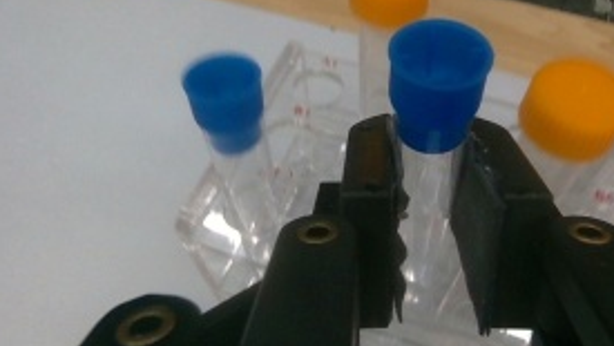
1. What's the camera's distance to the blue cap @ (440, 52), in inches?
2.7in.
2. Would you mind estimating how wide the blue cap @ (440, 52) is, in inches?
0.5in.
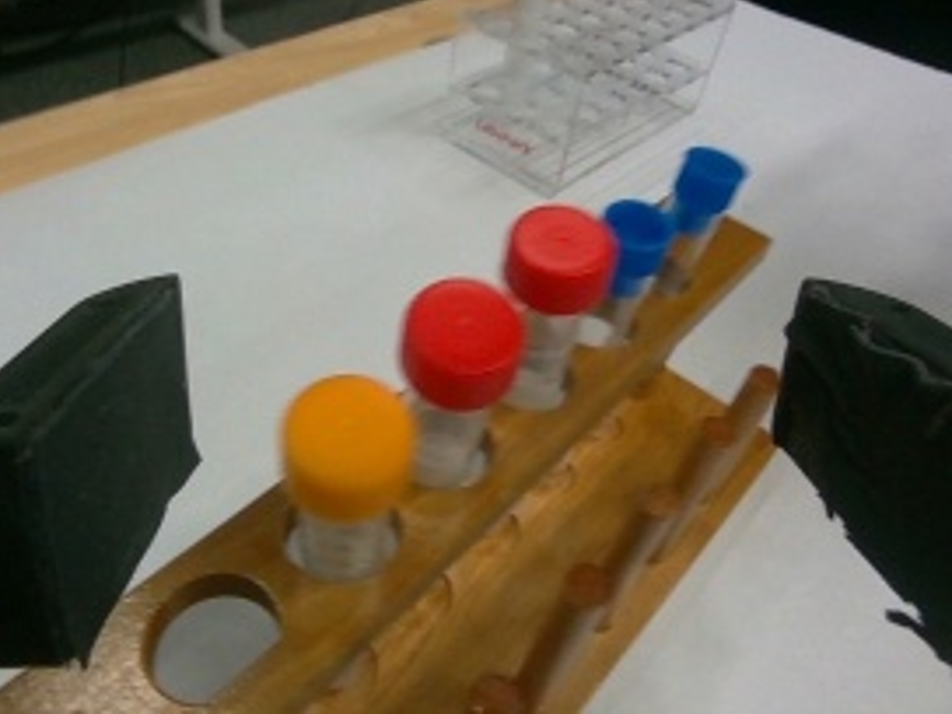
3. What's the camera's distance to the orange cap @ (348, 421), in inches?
4.6in.
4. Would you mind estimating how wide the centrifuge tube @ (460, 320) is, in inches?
0.7in.
